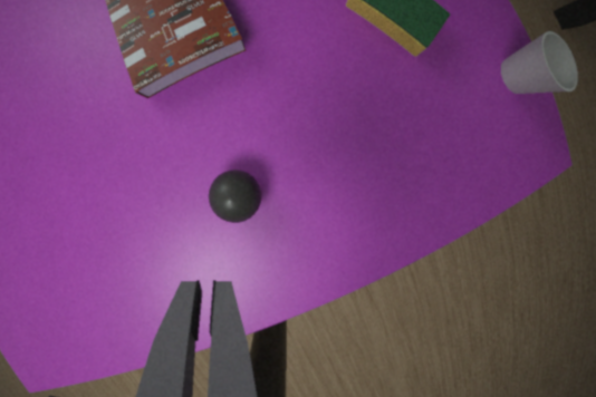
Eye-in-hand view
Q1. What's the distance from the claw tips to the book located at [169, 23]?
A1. Approximately 30.5 cm

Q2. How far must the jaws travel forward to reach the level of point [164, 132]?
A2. Approximately 24.4 cm

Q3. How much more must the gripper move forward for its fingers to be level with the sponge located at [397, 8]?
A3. Approximately 26.5 cm

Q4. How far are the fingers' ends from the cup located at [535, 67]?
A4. Approximately 41.1 cm

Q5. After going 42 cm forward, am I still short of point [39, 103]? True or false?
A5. False

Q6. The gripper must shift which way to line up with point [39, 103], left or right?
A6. Left

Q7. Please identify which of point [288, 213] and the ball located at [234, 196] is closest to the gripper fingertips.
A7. The ball located at [234, 196]

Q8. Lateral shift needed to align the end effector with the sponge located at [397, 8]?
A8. Right 18.5 cm

